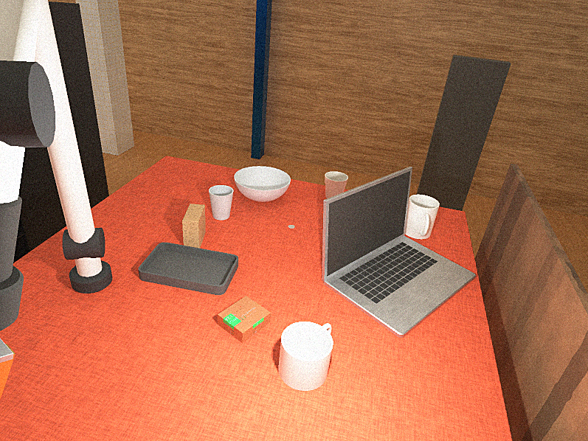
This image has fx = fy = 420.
How far into the scene is the cup @ [335, 185], counting from the camera?
133.7 cm
how far apart the spot at [192, 394] and the spot at [144, 394]
7.8 cm
What's the distance to the box @ [194, 226] from the camera position?
104.1 cm
What distance separates the bowl @ [262, 182] from the laptop @ [384, 257]?
50.6 cm
I want to know how far the bowl @ [262, 182] is from the camera.
140.4 cm
What distance separates the spot at [327, 237] from the box @ [194, 226]?
33.2 cm
